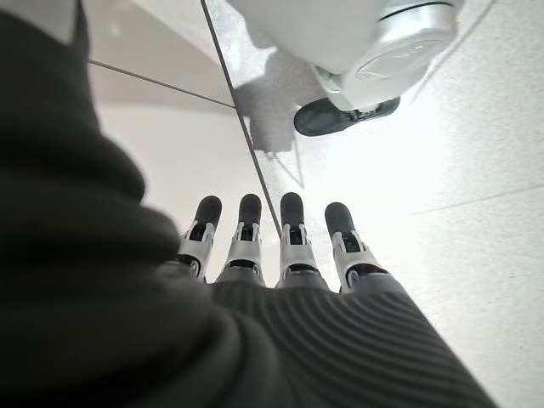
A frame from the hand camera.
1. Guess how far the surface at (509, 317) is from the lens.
Approximately 0.464 m.
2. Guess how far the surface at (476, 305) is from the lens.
Approximately 0.476 m.
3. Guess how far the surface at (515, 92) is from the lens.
Approximately 0.405 m.
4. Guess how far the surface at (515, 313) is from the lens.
Approximately 0.460 m.
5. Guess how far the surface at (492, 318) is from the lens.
Approximately 0.471 m.
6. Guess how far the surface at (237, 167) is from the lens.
Approximately 0.412 m.
